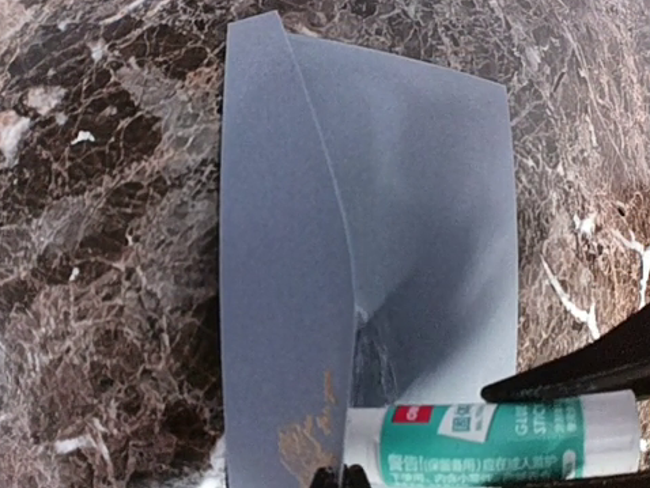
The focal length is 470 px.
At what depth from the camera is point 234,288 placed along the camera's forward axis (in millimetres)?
123

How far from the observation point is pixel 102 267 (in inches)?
4.35

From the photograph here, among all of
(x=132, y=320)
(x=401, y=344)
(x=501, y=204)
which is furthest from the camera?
(x=501, y=204)

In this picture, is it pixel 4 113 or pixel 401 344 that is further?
pixel 401 344

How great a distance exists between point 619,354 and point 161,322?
4.34 inches

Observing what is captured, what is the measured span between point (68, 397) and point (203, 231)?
58 mm

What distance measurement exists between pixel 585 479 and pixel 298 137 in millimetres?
113

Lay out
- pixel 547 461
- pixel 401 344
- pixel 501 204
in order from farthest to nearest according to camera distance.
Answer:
pixel 501 204 → pixel 401 344 → pixel 547 461

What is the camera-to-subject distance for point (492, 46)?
0.562ft

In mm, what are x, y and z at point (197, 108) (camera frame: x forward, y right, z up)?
(122, -35, 38)

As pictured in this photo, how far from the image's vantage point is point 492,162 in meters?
0.166

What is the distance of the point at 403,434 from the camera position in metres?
0.111

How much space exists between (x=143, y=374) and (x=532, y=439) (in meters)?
0.098

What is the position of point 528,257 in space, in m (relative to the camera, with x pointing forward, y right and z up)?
(0.172, 0.080, -0.006)

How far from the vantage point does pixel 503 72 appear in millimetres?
173

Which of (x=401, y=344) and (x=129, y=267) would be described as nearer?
(x=129, y=267)

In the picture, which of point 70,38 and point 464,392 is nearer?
point 70,38

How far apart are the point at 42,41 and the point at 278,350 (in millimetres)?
108

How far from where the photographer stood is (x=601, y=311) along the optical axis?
19.4 centimetres

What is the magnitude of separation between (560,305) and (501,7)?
0.131m

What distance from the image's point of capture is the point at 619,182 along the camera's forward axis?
206 millimetres

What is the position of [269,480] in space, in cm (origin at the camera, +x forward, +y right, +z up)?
(11.8, -1.5, -6.6)

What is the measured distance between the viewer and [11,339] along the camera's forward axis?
0.325ft
